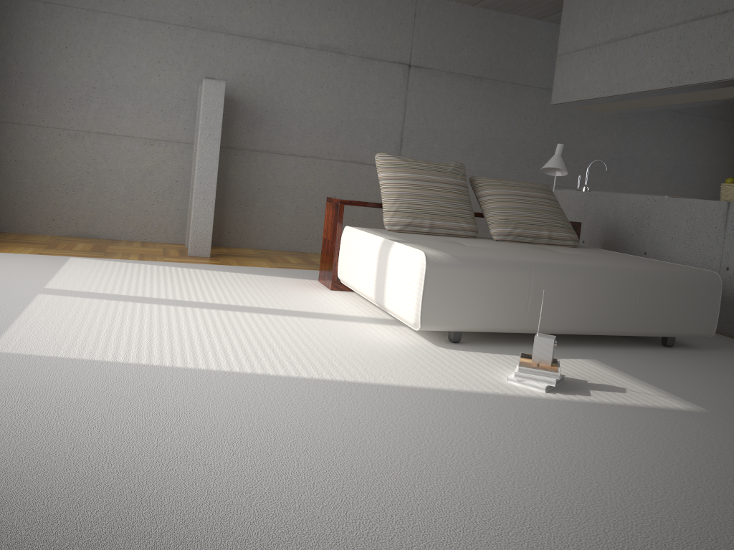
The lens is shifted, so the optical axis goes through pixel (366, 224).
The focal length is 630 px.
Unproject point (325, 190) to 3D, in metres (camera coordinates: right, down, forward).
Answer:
(-0.49, -0.40, 7.33)

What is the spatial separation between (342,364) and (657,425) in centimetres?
137

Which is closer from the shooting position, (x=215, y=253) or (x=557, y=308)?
(x=557, y=308)

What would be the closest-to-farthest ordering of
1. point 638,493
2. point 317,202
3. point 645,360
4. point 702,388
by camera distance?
point 638,493, point 702,388, point 645,360, point 317,202

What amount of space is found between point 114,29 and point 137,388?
5.14 m

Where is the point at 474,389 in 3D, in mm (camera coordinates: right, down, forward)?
(476, 733, 2814)

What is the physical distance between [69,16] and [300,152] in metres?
2.69

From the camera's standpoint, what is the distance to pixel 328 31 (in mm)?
7175

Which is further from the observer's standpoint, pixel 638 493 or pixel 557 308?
pixel 557 308

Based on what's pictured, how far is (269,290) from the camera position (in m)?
4.68

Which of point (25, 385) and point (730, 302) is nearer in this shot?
point (25, 385)

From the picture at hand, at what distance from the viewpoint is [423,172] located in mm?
4975

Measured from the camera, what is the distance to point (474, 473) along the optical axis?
6.43 feet

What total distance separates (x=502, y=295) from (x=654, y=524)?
6.21ft

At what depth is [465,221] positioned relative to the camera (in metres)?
4.92

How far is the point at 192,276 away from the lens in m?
4.95

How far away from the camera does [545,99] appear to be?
26.7ft

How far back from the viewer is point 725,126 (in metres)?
9.13

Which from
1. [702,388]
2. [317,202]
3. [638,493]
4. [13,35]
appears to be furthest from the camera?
[317,202]

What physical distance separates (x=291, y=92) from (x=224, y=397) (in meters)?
5.19

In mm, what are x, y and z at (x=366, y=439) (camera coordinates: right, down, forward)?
(-1, 726, 2138)

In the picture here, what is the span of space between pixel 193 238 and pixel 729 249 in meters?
4.55

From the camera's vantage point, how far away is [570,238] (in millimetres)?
5084
